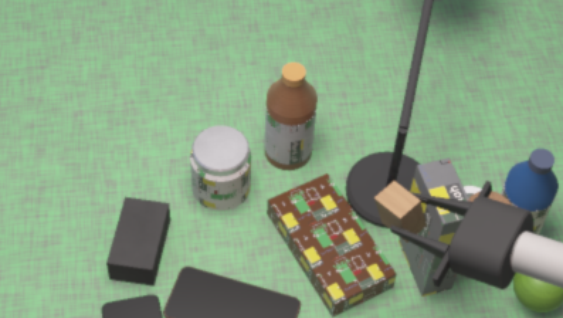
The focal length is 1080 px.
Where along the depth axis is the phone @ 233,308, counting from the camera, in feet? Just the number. 4.4
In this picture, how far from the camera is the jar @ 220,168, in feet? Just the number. 4.5
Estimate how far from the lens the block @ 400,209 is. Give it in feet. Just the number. 3.7
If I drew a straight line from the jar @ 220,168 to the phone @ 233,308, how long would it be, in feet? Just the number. 0.6
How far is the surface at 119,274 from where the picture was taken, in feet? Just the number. 4.5
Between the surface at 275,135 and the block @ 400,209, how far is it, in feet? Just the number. 1.1
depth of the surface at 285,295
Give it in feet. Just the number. 4.5
